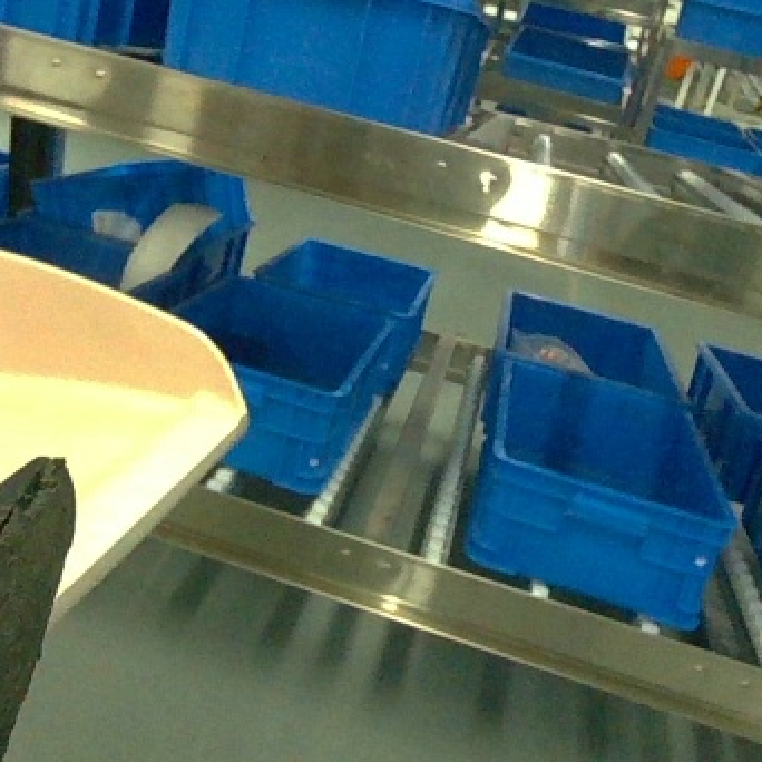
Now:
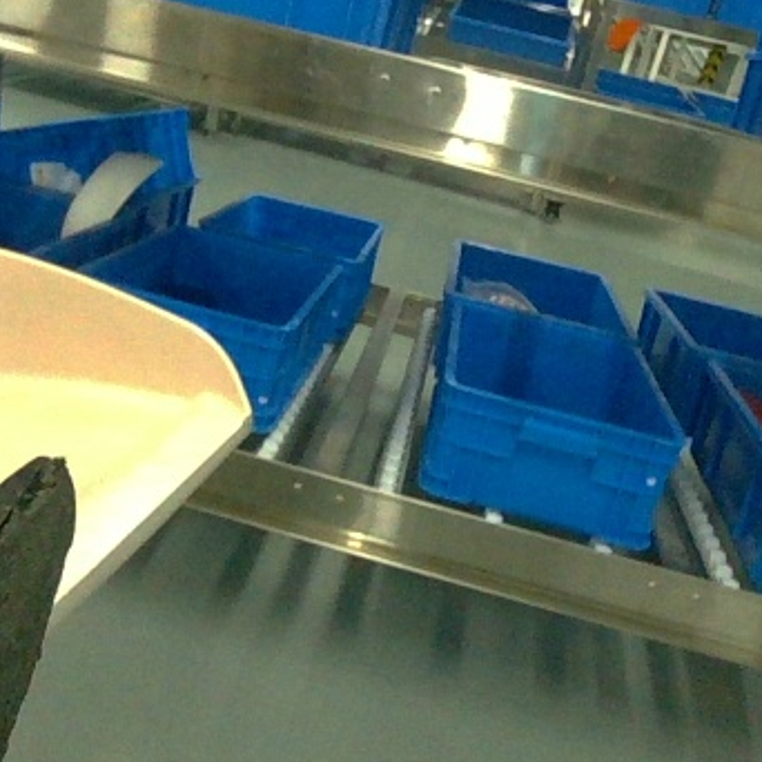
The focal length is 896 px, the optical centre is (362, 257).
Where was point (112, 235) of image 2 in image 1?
[168, 287]
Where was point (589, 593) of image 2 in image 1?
[634, 673]
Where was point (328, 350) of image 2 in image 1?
[378, 402]
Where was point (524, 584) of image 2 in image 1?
[569, 660]
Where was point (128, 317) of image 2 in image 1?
moved
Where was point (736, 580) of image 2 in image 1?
out of view
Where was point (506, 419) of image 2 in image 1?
[554, 494]
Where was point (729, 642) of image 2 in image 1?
out of view
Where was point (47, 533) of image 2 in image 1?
on the gripper
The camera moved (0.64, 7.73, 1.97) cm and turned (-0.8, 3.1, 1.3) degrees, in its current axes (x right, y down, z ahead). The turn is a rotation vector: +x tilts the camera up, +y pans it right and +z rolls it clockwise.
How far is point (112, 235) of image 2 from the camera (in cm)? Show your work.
Same point in image 1: (168, 287)
Lens distortion: small
Without the rotation = (168, 287) rotated by (0.8, -3.1, -1.3) degrees = (117, 280)
Shift in y = 280 − 235 = 45 px
Pixels from centre = 280 − 257 = 23 px
Depth = (focal length × move down − pixels from centre × move ahead) ÷ shift = (896 × 7.73 − 23 × 1.97) ÷ 45 = (6926.08 − 45.31) ÷ 45 = 6880.77 ÷ 45 = 152.9 cm
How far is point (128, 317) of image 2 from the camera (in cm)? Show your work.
Same point in image 1: it moved, so can't triangulate
Depth by eye ≈ 34.4 cm
